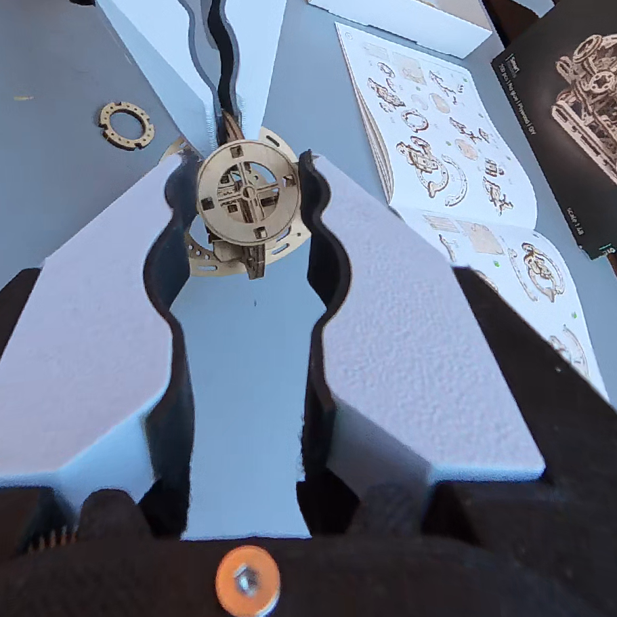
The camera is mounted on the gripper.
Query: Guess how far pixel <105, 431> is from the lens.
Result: 6.9 cm.
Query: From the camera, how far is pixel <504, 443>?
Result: 7.3 cm.
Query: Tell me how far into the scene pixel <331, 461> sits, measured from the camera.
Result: 8.5 cm.
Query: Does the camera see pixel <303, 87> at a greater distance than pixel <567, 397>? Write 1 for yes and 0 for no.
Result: 1
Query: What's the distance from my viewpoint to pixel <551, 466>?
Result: 7.2 cm.
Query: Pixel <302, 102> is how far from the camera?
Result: 31.6 cm.
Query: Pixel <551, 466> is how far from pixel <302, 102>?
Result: 28.5 cm.
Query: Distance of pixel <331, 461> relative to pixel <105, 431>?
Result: 3.3 cm.
